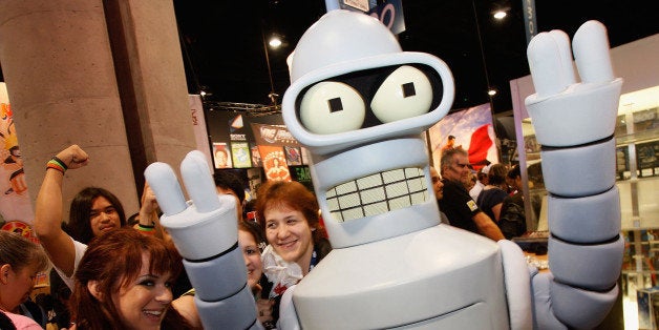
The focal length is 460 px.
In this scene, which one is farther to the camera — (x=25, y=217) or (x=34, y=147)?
(x=25, y=217)

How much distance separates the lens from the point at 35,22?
8.91 ft

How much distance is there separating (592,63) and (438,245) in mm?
502

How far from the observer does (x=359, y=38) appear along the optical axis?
3.85ft

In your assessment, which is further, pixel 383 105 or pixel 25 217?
pixel 25 217

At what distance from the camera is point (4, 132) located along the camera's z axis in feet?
13.9

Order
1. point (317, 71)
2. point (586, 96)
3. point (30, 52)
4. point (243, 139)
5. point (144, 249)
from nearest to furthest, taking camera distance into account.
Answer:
point (586, 96), point (317, 71), point (144, 249), point (30, 52), point (243, 139)

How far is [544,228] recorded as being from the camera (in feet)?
14.4

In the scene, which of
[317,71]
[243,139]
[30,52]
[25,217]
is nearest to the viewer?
[317,71]

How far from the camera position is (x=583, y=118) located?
92cm

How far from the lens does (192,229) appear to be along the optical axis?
101 centimetres

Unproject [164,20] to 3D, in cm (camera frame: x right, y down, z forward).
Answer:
(-117, -102, 323)

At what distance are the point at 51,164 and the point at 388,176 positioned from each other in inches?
63.4

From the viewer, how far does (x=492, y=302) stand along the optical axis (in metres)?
1.04

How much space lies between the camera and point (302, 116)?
109 centimetres

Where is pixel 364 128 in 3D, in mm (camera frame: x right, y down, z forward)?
(84, -86, 1083)

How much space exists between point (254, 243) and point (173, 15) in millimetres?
2284

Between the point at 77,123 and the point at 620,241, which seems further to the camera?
the point at 77,123

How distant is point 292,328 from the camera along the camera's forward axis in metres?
1.17

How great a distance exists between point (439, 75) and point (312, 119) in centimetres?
33

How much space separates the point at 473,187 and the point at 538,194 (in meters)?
0.75

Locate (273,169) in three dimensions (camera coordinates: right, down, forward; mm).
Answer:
(-991, 83, 8039)

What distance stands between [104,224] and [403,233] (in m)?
1.71
